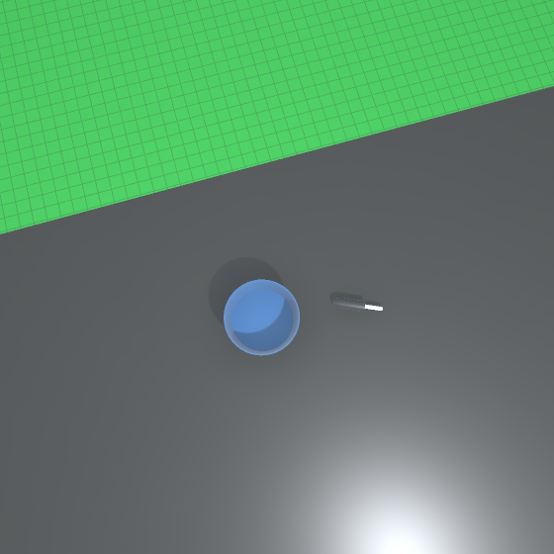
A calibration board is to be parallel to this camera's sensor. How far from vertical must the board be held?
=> 79 deg
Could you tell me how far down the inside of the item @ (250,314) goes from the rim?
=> 1 inch
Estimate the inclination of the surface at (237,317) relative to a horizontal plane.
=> 1 deg
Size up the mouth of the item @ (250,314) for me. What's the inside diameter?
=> 3 inches
